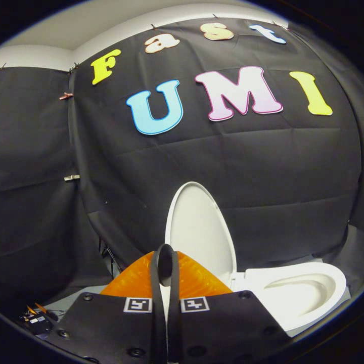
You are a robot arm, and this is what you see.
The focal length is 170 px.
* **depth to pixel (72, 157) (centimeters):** 95
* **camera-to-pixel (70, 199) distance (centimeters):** 94
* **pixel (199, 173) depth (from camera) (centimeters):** 79
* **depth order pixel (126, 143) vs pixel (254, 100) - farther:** pixel (126, 143)
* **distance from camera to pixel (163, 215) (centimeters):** 92
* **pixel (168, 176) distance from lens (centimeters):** 84
